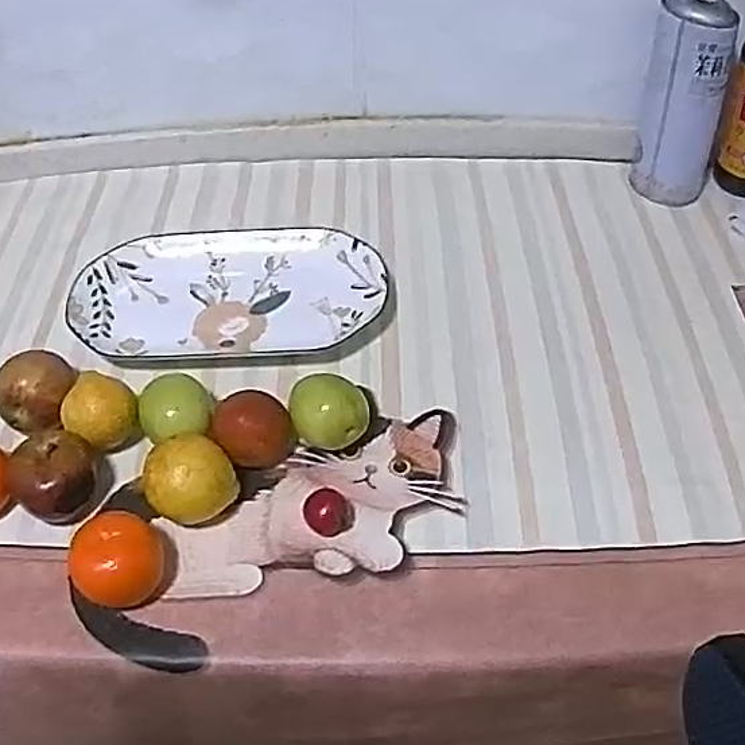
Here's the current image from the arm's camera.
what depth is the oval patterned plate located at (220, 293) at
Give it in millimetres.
Its depth is about 722 millimetres.
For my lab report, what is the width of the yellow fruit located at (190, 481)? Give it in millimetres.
The yellow fruit located at (190, 481): about 62 millimetres.
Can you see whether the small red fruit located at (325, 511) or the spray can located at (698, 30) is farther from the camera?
The spray can, it's more distant.
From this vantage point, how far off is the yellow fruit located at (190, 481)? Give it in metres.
I'd estimate 0.542 metres.
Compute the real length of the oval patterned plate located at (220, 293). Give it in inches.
Around 11.0 inches long.
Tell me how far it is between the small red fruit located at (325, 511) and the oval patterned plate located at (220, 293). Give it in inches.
Estimated: 10.0 inches.
